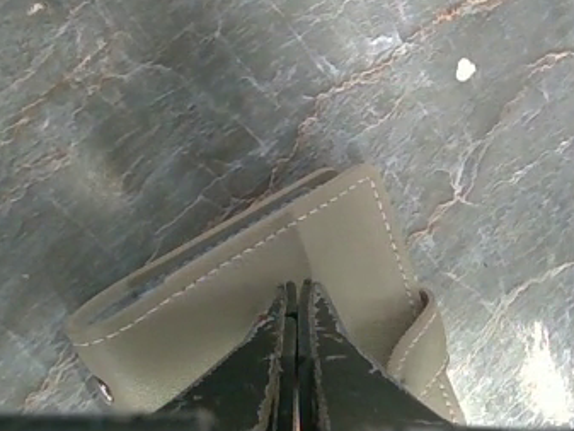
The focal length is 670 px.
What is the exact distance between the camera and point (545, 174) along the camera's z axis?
0.692ft

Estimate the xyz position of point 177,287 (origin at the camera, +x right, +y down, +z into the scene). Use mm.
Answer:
(-23, 15, 144)

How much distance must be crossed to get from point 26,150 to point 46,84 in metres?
0.01

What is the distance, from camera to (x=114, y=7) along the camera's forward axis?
0.14 meters

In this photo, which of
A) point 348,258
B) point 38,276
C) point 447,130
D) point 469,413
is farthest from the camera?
point 469,413

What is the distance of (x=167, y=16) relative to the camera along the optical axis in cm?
14.0

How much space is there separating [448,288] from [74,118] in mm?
119

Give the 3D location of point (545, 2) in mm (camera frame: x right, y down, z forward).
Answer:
(77, -63, 196)

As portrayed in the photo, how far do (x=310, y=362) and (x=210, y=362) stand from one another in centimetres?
5.7

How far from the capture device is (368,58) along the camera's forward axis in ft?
0.55

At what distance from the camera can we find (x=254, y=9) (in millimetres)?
150

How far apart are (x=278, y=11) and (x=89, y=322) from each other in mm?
81

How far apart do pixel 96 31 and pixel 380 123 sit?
0.07 metres

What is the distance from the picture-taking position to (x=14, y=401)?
0.14 metres

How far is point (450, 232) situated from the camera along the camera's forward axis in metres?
0.20

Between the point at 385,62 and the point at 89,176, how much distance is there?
0.262ft

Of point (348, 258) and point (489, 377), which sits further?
point (489, 377)

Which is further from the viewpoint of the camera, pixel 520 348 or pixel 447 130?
pixel 520 348

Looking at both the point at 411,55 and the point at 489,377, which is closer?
the point at 411,55

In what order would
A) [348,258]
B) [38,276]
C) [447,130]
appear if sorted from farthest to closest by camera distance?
[447,130] > [348,258] > [38,276]

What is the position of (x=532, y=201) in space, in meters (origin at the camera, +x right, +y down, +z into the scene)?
(0.078, -0.004, 0.210)

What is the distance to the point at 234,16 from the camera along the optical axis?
0.485 feet

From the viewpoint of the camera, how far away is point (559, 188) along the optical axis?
0.22 metres
